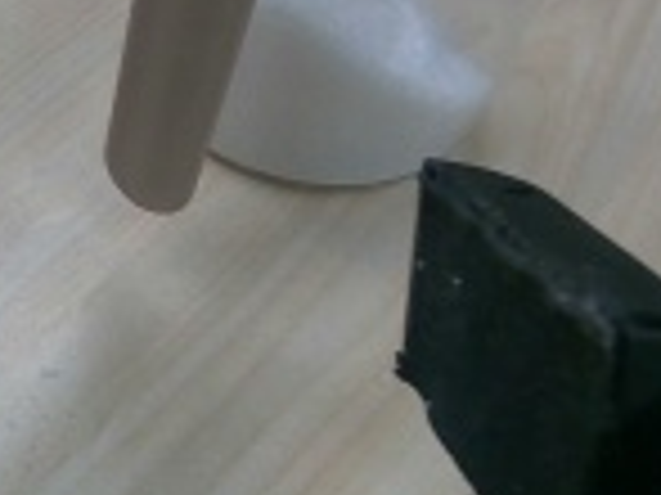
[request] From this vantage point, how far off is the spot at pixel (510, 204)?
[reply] Roughly 9.7 centimetres
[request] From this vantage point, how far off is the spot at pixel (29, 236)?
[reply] Roughly 18.3 centimetres
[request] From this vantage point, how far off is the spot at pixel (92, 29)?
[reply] Roughly 21.7 centimetres
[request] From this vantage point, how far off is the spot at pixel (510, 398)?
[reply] Roughly 9.1 centimetres
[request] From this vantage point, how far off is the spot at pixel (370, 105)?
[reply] Roughly 19.3 centimetres
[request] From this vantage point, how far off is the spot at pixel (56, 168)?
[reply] Roughly 19.4 centimetres
